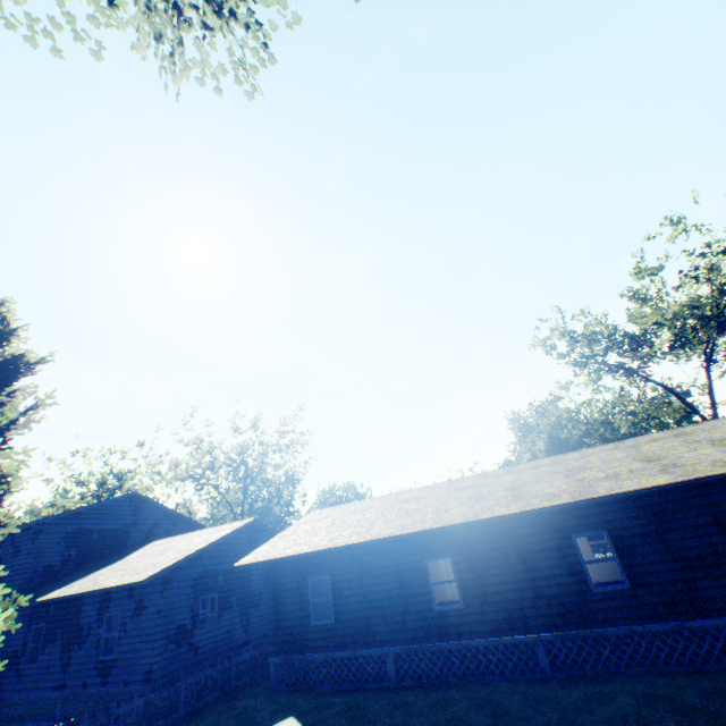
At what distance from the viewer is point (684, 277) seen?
2408cm

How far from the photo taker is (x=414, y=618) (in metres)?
12.7

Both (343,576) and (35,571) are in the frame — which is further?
(35,571)

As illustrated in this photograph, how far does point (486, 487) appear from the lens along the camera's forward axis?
1534 centimetres

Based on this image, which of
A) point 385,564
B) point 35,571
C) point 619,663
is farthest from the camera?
point 35,571

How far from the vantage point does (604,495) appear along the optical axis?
10703 mm

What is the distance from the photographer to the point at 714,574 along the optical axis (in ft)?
33.1

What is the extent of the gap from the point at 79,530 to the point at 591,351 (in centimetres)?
4087

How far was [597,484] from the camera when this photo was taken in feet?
38.3

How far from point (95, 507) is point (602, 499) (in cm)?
2706

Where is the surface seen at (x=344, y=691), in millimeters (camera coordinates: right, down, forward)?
(-651, 11415, 12617)

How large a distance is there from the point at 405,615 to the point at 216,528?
1231 centimetres

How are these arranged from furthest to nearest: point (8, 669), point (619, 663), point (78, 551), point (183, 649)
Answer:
1. point (78, 551)
2. point (8, 669)
3. point (183, 649)
4. point (619, 663)

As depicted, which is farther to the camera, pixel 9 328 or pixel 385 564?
pixel 9 328

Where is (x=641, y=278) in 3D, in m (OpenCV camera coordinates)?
(19.83, -6.02, 25.84)

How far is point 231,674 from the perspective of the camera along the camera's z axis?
1473cm

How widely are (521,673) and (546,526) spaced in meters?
4.33

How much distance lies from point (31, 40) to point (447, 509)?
64.5 ft

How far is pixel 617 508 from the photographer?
1149 centimetres

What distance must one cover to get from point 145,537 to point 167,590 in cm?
1231

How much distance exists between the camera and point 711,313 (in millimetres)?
27484

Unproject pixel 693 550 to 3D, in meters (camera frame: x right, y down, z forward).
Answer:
(9.50, 5.39, 10.43)
